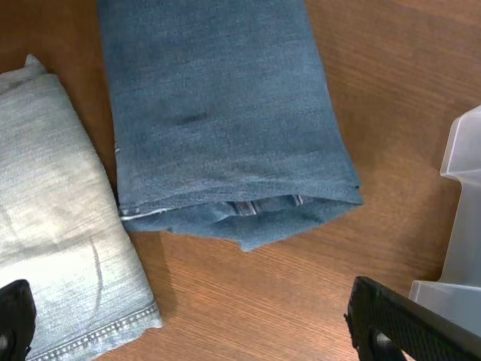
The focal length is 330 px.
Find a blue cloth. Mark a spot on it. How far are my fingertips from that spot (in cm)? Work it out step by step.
Where the fingertips would meet: at (191, 296), depth: about 9.5 cm
Blue cloth: at (236, 171), depth: about 24.5 cm
Ahead = object depth - fingertip depth = 24.5 - 9.5 = 15.0 cm
Right of the fingertips: about 3.3 cm
Down from the fingertips: about -4.1 cm
Distance = sqrt(ahead^2 + right^2 + down^2) = sqrt(15.0^2 + 3.3^2 + (-4.1)^2) = 15.9 cm
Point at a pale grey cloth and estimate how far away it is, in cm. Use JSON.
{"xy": [14, 211], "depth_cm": 26.4}
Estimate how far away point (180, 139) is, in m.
0.254
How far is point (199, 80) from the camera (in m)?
0.265
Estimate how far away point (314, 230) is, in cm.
30.4
